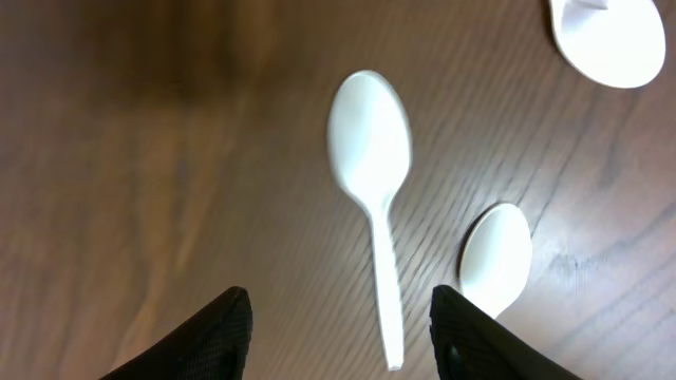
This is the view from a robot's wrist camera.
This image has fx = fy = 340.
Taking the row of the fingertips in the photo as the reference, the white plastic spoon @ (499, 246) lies above it.
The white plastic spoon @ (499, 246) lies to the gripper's right.
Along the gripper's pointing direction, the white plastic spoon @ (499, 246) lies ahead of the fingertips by 80 mm.
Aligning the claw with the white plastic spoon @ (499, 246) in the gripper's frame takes 86 mm to the right and 31 mm down.
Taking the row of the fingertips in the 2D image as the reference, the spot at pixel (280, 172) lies above it.
